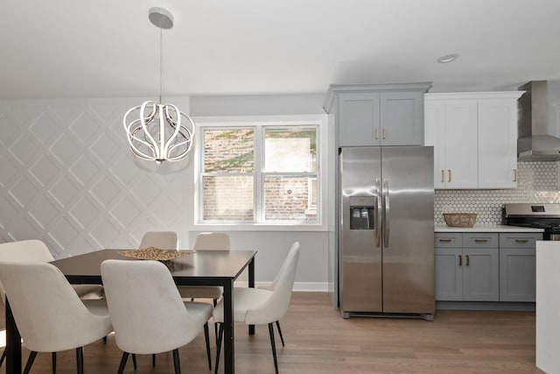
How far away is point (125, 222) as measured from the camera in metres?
4.29

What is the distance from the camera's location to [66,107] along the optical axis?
171 inches

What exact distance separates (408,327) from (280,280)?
1.66 metres

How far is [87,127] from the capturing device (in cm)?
434

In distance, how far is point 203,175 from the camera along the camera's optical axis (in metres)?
4.37

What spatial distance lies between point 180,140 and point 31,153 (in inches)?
78.9

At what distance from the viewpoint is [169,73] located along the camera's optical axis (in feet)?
11.4

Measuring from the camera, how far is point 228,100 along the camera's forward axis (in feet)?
14.0

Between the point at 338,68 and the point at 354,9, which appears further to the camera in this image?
the point at 338,68

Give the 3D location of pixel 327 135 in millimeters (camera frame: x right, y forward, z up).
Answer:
(603, 4188, 653)

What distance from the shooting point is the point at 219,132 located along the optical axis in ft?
14.4

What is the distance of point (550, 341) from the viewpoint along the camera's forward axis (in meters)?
2.21

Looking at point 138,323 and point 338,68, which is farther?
point 338,68

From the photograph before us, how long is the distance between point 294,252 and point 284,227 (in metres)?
1.94

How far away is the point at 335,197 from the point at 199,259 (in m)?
1.72

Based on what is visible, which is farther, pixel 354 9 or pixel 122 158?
pixel 122 158

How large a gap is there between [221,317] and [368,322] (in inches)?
66.3

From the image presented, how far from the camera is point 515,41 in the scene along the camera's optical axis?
9.05ft

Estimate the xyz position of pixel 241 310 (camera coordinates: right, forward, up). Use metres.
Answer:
(-0.25, 2.15, -0.80)

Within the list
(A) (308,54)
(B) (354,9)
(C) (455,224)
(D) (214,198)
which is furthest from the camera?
(D) (214,198)

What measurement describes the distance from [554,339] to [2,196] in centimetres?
597

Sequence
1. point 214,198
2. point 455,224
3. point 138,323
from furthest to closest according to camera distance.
point 214,198 → point 455,224 → point 138,323

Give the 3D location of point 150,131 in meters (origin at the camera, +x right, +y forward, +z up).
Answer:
(-1.68, 4.29, 0.71)
